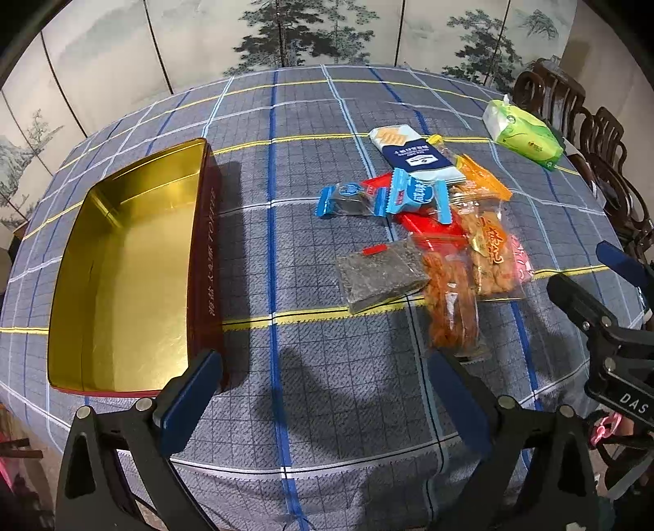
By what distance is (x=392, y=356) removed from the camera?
0.167 meters

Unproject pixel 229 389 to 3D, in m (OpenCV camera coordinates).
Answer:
(-0.068, 0.078, 0.155)

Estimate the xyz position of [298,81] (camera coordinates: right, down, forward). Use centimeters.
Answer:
(-5.3, -37.6, 37.3)

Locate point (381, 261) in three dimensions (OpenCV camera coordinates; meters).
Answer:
(0.038, -0.011, 0.171)

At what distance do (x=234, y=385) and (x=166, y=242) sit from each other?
0.154 meters

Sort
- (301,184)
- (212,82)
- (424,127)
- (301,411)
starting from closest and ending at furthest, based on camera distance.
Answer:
1. (301,411)
2. (301,184)
3. (424,127)
4. (212,82)

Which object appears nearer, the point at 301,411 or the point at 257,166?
the point at 301,411

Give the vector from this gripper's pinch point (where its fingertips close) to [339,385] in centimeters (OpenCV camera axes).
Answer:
(0.9, 3.8, 2.8)

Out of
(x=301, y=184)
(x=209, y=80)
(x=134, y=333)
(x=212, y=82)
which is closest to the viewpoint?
(x=134, y=333)

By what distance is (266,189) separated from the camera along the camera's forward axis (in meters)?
0.235

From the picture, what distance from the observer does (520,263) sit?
0.576 feet

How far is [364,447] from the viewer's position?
0.451ft

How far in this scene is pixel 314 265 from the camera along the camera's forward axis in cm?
19.6

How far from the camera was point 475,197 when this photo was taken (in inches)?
7.61

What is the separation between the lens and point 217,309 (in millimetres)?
173

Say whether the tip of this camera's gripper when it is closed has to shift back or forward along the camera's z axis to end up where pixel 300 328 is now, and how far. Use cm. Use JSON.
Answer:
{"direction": "forward", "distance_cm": 4.3}

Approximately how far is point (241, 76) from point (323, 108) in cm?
28.9

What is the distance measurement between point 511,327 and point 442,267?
91mm

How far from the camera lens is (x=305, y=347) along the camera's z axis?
0.168 metres

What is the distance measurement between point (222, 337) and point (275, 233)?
0.097 m

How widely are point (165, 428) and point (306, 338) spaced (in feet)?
0.397

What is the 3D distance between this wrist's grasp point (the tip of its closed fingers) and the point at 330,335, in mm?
44

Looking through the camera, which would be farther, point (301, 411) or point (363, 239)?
point (363, 239)

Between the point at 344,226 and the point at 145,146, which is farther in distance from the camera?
the point at 145,146

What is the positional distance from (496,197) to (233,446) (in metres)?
0.305

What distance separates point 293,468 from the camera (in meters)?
0.129

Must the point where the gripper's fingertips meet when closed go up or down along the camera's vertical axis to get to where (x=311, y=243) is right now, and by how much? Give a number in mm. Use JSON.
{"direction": "up", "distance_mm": 62}
